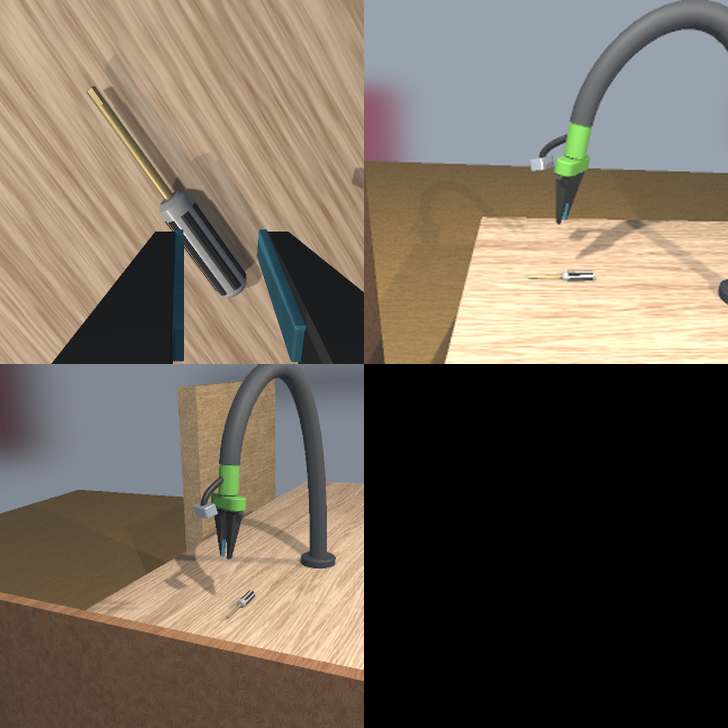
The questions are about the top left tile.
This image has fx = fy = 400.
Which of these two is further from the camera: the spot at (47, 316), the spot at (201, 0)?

Looks like the spot at (47, 316).

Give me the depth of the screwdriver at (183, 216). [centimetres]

Somewhere near 21.1 cm.

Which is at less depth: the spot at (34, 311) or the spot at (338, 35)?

It looks like the spot at (338, 35) is nearer.

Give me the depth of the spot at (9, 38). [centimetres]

Around 21.0 cm.

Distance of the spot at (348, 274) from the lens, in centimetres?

It's roughly 23.7 cm from the lens.

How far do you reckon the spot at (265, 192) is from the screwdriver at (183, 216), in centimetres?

Just about 5.0 cm.

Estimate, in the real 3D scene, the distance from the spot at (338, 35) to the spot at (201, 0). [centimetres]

The distance is about 7.1 cm.

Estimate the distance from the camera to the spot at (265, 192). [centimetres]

I'd estimate 22.6 cm.

